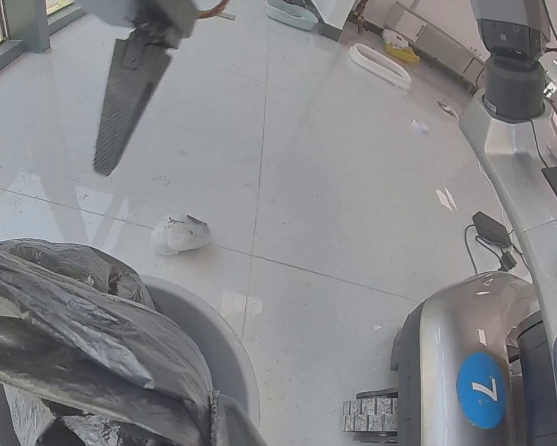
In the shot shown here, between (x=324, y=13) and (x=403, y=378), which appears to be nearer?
(x=403, y=378)

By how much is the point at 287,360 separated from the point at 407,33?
3362 mm

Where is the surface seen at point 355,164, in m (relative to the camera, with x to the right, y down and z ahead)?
(0.256, -0.192, 0.980)

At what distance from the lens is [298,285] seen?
1.986ft

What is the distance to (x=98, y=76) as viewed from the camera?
29.53 inches

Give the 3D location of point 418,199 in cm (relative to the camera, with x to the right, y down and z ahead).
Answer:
(50.3, -8.9, 104.2)

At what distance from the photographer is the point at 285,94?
1.09 m

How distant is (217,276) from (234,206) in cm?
18.4

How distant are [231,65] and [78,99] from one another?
628mm

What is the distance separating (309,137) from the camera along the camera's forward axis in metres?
0.96

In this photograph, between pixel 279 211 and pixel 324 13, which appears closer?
pixel 279 211

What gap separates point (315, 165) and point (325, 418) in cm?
66.3

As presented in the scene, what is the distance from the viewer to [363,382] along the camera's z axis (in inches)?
21.17

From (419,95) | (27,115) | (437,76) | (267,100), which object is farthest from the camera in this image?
(437,76)

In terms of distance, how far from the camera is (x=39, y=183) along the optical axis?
0.47 meters

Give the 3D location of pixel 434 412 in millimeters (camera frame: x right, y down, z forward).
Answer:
(217, 232, 322)

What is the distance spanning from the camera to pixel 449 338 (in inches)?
15.29

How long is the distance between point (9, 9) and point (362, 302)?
140.3 cm

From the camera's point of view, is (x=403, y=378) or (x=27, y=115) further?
(x=27, y=115)

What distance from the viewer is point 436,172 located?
1.26 meters

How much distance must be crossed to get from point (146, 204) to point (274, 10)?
179.4 centimetres

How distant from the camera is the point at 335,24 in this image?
193.2cm

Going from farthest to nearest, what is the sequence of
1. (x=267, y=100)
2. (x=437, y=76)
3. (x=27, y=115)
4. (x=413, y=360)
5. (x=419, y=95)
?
1. (x=437, y=76)
2. (x=419, y=95)
3. (x=267, y=100)
4. (x=27, y=115)
5. (x=413, y=360)
